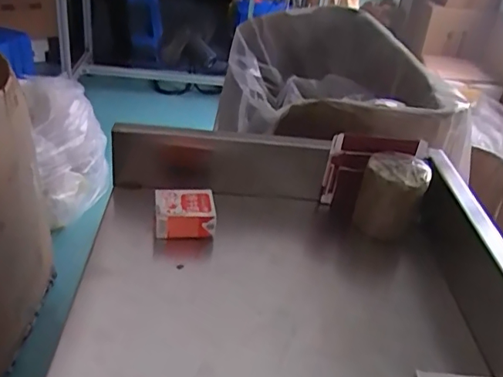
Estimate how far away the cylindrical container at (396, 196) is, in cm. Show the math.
Edge pixels: (404, 153), (378, 239)
Real size ~ 13.6 cm
Size in the image = sqrt((404 - 378)**2 + (239 - 153)**2) = 90 px
Focal length ~ 520 px
Distance from the camera = focal length * real size / size in the image = 520 * 13.6 / 90 = 78.6 cm
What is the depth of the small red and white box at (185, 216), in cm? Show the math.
Edge pixels: (155, 213), (216, 213)
Real size ~ 8.9 cm
Size in the image = 216 - 155 = 61 px
Distance from the camera = focal length * real size / size in the image = 520 * 8.9 / 61 = 75.9 cm
